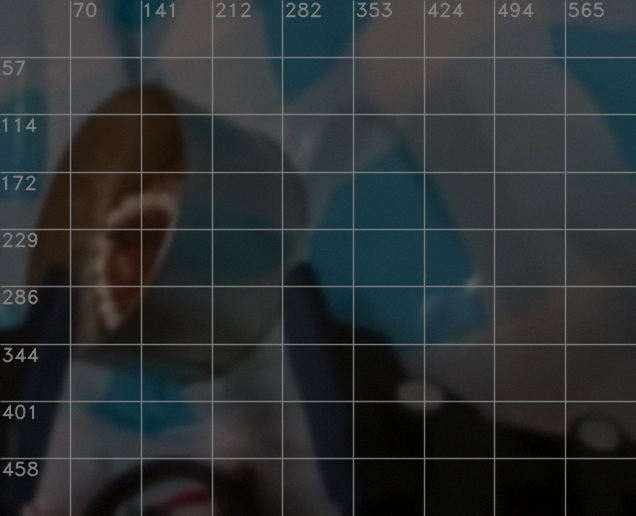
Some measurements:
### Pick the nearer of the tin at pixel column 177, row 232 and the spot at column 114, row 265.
The tin at pixel column 177, row 232 sits closer.

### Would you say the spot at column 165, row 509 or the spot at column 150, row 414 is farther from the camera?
Looks like the spot at column 150, row 414.

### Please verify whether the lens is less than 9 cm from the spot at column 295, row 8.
No.

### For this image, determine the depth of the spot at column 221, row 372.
Maybe 19.8 cm.

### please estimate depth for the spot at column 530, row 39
Close to 11.9 cm.

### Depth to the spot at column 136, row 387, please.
22.7 cm, roughly.

